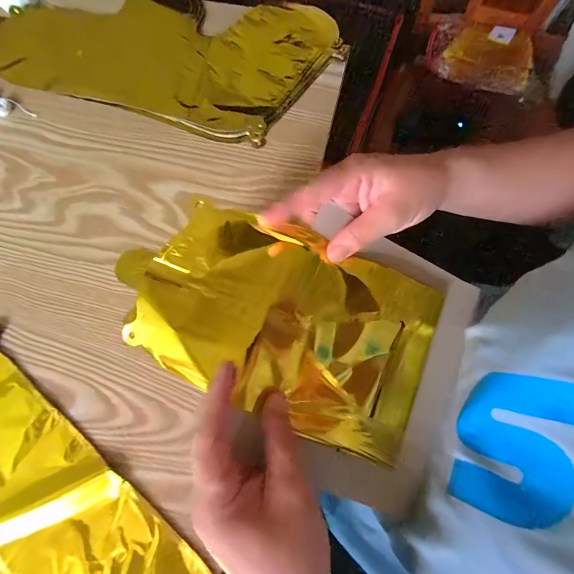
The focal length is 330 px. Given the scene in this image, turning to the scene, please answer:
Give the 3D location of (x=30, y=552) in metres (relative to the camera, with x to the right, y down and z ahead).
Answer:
(-0.206, 0.212, 0.281)

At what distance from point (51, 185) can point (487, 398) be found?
445mm

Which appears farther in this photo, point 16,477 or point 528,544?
point 16,477

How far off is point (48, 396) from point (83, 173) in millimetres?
230

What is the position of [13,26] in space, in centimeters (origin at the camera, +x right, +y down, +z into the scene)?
(-35.1, -33.6, 40.7)

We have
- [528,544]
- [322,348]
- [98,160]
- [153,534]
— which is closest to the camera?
[528,544]

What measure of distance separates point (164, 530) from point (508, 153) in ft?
1.31

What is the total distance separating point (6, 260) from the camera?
33.9 centimetres

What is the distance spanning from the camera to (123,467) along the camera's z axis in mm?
290

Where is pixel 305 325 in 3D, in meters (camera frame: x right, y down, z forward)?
(0.014, 0.027, 0.248)

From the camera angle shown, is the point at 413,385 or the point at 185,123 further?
the point at 185,123

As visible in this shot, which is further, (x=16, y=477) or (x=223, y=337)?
(x=16, y=477)

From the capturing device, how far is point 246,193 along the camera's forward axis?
34.8cm

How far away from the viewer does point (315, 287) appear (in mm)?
252

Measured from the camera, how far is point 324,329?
0.25m

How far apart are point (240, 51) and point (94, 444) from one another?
43.4cm

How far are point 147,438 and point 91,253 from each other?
18.8 cm

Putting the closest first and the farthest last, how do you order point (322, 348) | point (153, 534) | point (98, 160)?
point (322, 348) → point (153, 534) → point (98, 160)

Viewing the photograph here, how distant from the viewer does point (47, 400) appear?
305 millimetres

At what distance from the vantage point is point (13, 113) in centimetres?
38.3

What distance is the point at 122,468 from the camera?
29.0 cm

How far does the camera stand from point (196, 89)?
14.68 inches

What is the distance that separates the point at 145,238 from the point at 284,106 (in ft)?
0.70
